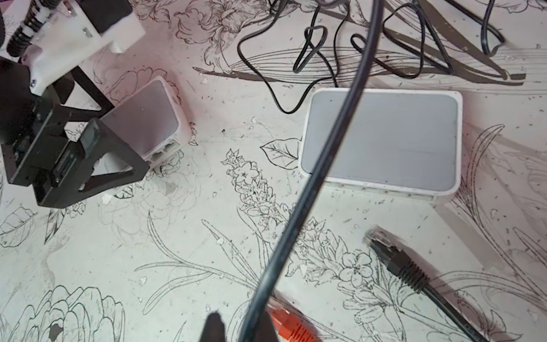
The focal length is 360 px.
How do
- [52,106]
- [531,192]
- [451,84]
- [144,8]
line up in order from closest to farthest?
[52,106] < [531,192] < [451,84] < [144,8]

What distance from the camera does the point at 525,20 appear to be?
10.99 inches

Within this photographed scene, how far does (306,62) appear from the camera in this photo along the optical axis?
0.320 m

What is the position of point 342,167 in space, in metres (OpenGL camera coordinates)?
(0.047, 0.004, -0.262)

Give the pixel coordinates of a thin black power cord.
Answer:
(333, 134)

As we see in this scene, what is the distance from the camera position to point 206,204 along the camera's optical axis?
1.011 feet

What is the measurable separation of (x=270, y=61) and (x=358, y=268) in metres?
0.183

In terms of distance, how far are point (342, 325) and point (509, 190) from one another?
0.135m

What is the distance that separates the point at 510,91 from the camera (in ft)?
0.880

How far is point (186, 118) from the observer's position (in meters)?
0.340

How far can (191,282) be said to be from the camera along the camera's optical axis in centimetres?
29.2

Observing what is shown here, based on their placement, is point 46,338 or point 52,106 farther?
point 46,338

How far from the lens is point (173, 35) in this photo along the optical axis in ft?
1.246

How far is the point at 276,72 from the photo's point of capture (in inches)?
12.86

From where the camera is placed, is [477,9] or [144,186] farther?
[144,186]

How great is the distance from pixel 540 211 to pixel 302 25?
0.221 metres

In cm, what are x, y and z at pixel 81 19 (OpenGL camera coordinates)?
(-13.0, 9.6, -22.3)

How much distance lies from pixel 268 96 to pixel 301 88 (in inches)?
1.18
